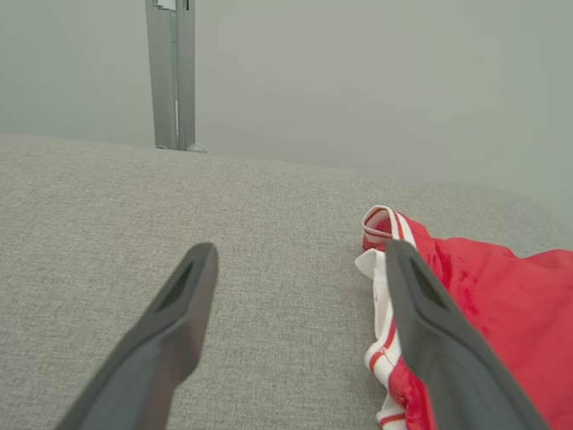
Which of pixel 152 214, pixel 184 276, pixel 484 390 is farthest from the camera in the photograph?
pixel 152 214

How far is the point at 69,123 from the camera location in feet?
2.496

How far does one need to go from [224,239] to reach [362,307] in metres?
0.112

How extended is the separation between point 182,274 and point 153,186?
293mm

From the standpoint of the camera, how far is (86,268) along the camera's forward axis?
0.885 feet

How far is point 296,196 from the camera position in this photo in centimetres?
39.1

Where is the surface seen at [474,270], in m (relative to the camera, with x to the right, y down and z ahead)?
(0.123, 0.036, 0.277)

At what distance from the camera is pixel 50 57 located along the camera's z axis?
0.702 metres

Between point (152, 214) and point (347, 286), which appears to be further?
point (152, 214)

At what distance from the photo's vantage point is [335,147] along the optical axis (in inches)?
30.57

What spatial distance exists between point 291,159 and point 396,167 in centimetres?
19.6

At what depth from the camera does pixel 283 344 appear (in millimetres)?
239

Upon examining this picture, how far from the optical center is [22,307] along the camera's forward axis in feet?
0.780

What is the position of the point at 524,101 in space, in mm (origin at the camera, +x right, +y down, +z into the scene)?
(403, -192, 715)

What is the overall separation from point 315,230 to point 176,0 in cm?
51.0

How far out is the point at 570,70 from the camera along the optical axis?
0.684m

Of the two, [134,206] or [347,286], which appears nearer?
[347,286]

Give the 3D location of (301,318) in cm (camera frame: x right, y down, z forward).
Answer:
(0.9, 6.3, 25.8)

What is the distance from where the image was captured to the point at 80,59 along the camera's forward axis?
2.300ft

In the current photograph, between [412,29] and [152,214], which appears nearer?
[152,214]

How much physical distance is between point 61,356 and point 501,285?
258 mm

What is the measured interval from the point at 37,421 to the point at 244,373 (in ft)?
0.321

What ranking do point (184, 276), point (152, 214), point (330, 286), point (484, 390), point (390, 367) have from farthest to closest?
point (152, 214)
point (330, 286)
point (390, 367)
point (184, 276)
point (484, 390)
